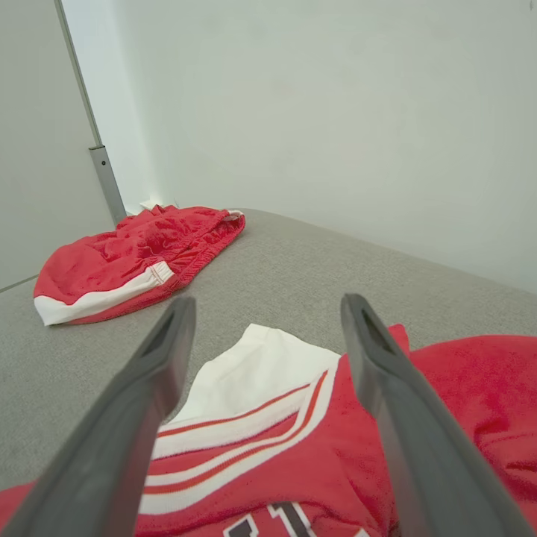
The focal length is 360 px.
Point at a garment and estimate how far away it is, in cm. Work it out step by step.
Position in the image: (97, 267)
Endpoints: (35, 305), (243, 216)
Span in the image = √((243 − 35)² + (305 − 216)²) = 226 px
True span ≈ 25.4 cm
Distance from the camera = focal length × true span / span in the image = 360 × 25.4 / 226 = 40.5 cm
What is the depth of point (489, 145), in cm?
45.6
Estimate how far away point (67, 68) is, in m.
0.914
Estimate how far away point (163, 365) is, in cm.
8.6
